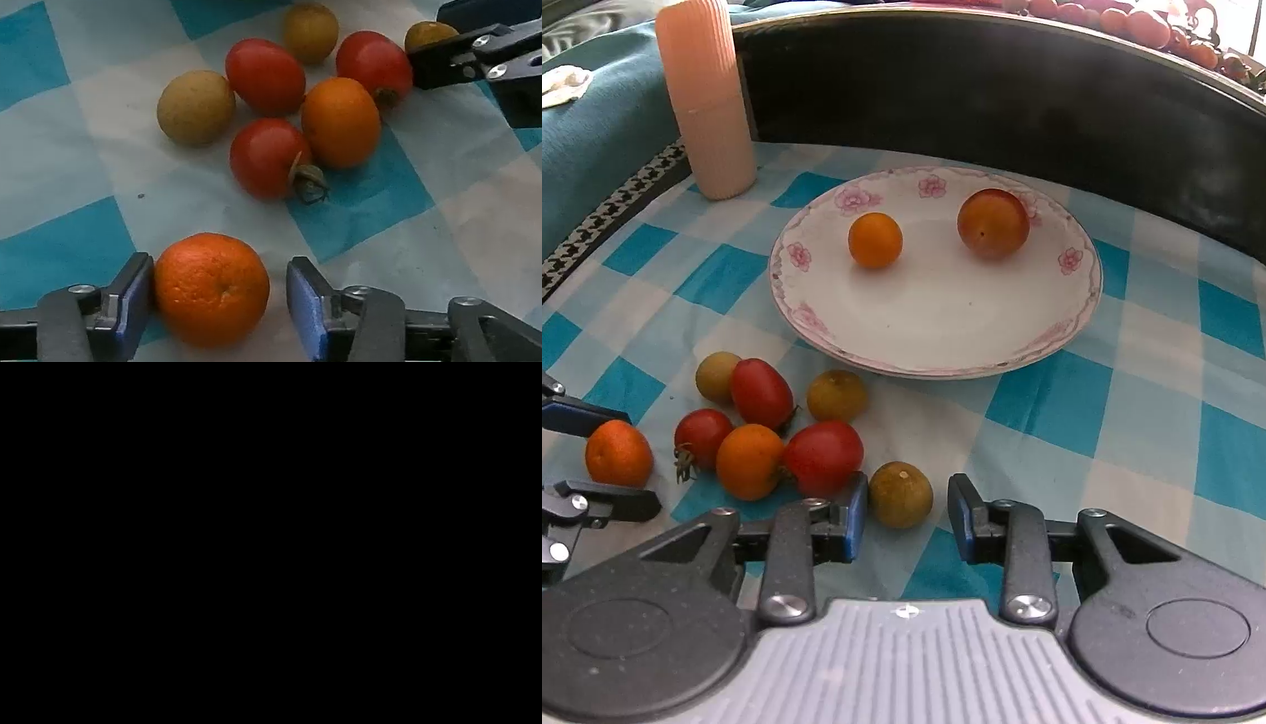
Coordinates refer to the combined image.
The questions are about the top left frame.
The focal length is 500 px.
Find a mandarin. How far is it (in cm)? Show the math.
Position in the image: (212, 290)
Edges: (211, 233), (211, 348)
Size in pixels = 348 - 233 = 115 px
Physical size ~ 3.4 cm
Depth = focal length * physical size / size in pixels = 500 * 3.4 / 115 = 14.8 cm
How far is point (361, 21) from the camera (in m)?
0.222
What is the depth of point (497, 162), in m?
0.189
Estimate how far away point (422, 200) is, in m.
0.181
